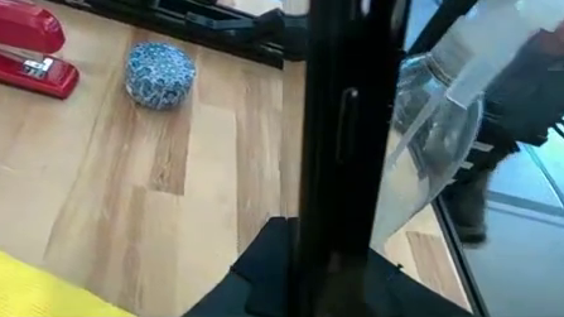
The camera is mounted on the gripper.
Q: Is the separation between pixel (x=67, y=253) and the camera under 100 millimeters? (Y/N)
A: N
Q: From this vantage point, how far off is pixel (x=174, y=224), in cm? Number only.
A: 33.2
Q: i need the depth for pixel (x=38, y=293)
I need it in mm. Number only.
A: 242
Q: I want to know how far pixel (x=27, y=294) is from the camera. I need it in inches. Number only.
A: 9.4
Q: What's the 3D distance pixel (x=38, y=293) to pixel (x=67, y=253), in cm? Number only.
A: 4.2
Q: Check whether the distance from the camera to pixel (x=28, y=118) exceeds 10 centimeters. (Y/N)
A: Y
